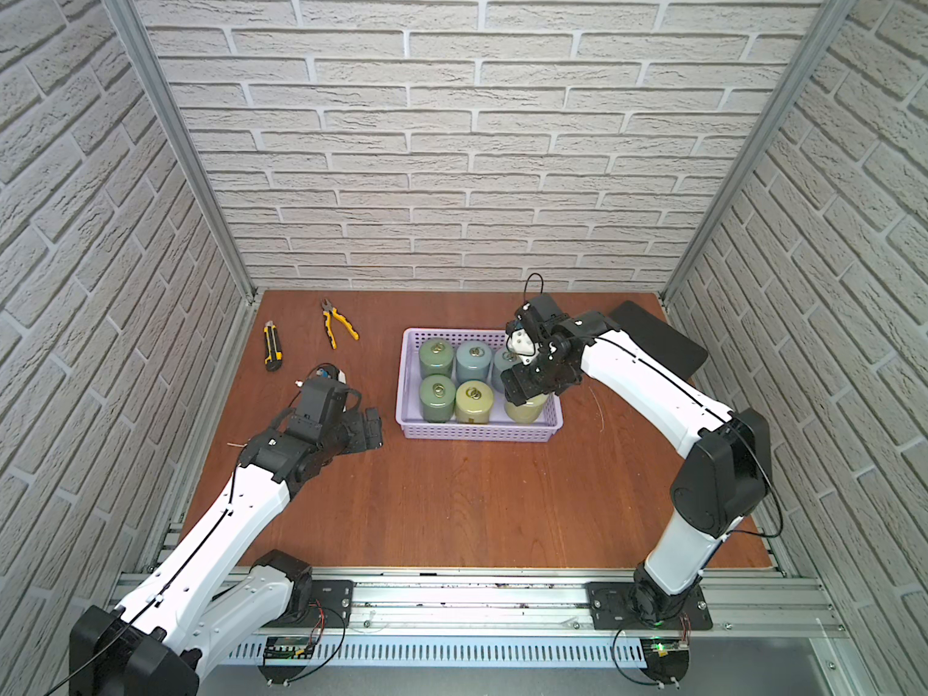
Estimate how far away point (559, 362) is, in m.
0.636
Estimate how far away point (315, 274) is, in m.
1.227
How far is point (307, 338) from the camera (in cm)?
112.5
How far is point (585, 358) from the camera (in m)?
0.599
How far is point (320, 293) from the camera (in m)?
1.228
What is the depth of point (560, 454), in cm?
93.9
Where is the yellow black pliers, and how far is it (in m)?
(329, 311), 1.164 m
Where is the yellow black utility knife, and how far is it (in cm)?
(273, 358), 106.8 cm
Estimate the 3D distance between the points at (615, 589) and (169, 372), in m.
0.945
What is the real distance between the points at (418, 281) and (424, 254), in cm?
9.6
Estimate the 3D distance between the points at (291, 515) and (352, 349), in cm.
41.1
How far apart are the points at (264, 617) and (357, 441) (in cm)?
26.2
